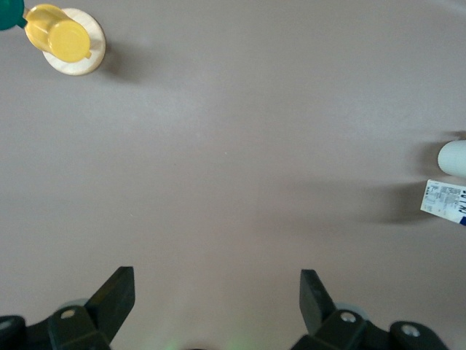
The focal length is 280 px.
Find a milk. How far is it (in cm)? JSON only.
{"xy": [444, 200], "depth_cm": 57.0}
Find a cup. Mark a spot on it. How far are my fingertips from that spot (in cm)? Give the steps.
Where the fingertips would meet: at (217, 285), depth ≈ 16.4 cm
Cup: at (453, 156), depth ≈ 57.8 cm
Forward = object depth - fingertip depth = 57.8 - 16.4 = 41.4 cm
Right of the fingertips ≈ 46.1 cm
Down from the fingertips ≈ -10.7 cm
Straight-line distance = √(forward² + right² + down²) = √(41.4² + 46.1² + (-10.7)²) = 62.9 cm
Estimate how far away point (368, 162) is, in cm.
62.4
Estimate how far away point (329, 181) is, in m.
0.63
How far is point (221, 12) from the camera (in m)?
0.58
